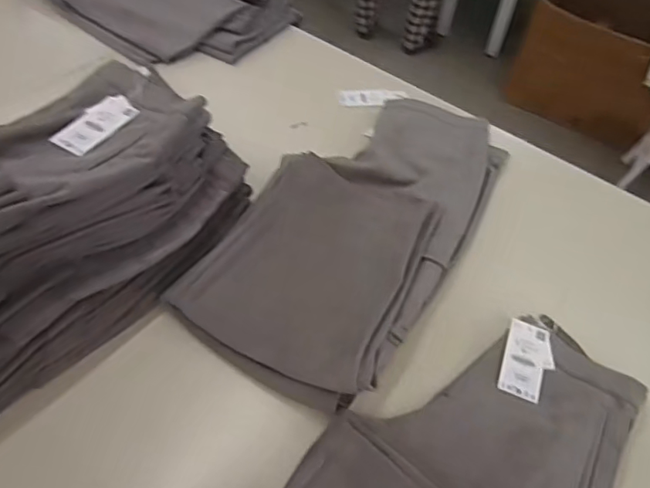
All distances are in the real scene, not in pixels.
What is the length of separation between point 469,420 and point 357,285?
23.3 centimetres

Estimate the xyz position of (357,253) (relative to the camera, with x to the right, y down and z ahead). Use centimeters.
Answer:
(5.1, 1.5, 84.9)

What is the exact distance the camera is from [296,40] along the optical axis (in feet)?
4.25

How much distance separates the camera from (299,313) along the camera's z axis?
0.76 meters

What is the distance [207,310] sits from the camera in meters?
0.78

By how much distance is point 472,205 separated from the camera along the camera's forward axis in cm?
92.7

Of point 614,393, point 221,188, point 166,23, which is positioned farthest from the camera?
point 166,23

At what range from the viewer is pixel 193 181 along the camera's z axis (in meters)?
0.80

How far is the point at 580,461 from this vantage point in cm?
67.0

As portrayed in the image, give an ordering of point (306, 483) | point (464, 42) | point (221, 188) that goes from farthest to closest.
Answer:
point (464, 42) > point (221, 188) > point (306, 483)

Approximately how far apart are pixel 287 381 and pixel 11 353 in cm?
33.8

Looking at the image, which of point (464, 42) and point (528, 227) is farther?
point (464, 42)

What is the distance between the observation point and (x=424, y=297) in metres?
0.79

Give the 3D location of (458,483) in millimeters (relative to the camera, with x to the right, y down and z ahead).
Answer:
(160, 286, 650)

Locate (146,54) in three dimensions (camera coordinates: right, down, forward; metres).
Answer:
(-0.386, -0.410, 1.178)

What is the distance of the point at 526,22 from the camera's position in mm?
2328

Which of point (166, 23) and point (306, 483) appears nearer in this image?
point (306, 483)

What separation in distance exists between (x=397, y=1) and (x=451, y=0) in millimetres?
274

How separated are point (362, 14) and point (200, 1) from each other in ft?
4.98

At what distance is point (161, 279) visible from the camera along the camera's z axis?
2.596ft

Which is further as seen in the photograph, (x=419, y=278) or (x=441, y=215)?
(x=441, y=215)

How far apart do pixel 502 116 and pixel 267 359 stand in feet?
7.53

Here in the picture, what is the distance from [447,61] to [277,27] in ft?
5.39
